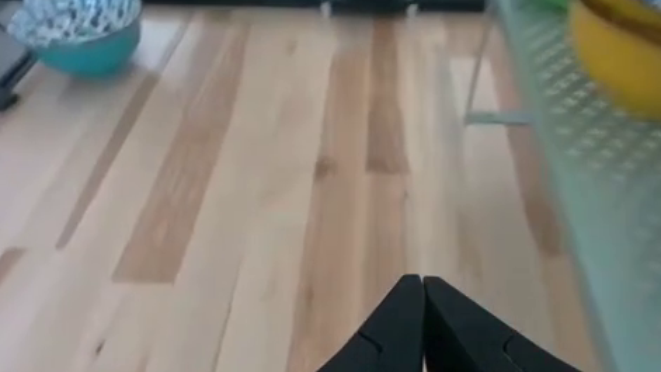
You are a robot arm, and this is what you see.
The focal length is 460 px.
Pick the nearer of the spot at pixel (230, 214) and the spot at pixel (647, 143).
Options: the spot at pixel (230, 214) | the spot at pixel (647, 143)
the spot at pixel (647, 143)
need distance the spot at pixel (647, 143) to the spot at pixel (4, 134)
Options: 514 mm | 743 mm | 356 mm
514 mm
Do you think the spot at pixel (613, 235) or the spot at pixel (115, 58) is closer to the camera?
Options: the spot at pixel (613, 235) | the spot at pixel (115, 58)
the spot at pixel (613, 235)
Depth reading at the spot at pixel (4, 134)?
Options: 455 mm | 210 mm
455 mm
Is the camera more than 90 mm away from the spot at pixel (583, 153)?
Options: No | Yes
Yes
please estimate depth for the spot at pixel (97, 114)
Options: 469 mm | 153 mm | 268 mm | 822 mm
469 mm
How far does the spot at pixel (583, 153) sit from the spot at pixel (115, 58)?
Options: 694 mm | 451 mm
451 mm
